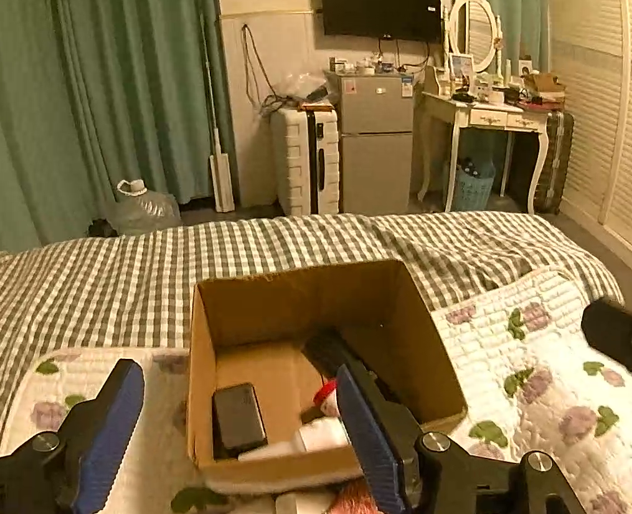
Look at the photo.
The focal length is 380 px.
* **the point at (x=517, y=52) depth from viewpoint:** 6.7 ft
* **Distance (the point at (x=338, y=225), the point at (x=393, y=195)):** 5.1 ft
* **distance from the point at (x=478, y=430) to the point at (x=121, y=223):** 5.2 ft
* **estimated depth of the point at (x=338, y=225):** 2.1 ft
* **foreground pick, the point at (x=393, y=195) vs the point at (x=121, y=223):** the point at (x=121, y=223)
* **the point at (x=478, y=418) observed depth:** 1.2 ft
